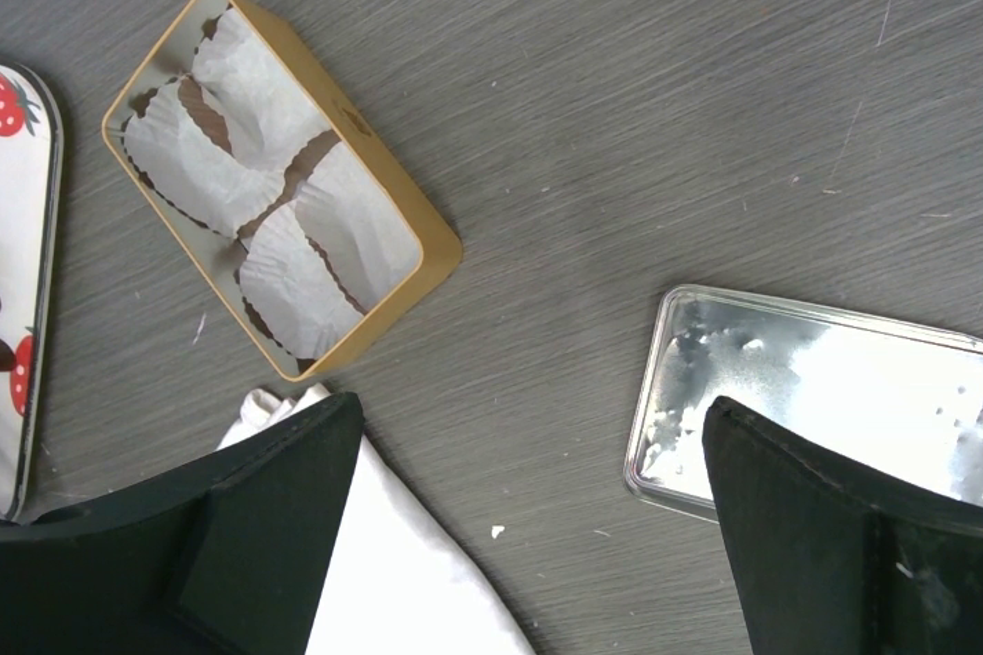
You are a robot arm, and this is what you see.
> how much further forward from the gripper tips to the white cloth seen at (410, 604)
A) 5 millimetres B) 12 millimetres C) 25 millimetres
C)
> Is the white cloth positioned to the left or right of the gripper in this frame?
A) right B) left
B)
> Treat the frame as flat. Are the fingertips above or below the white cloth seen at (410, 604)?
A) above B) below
A)
